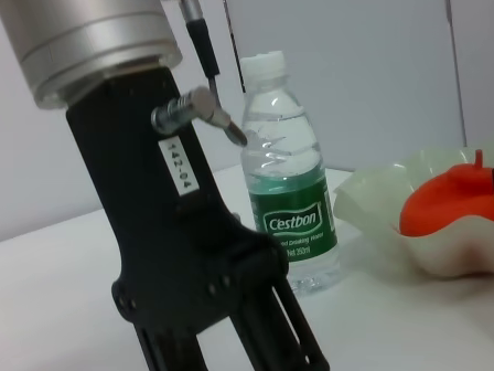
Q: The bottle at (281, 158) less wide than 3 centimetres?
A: no
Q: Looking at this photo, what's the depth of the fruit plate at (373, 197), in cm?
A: 57.1 centimetres
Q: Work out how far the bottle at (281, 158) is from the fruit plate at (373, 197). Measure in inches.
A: 5.0 inches
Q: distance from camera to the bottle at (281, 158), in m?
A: 0.475 metres
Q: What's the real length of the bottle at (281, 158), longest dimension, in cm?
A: 17.8 centimetres
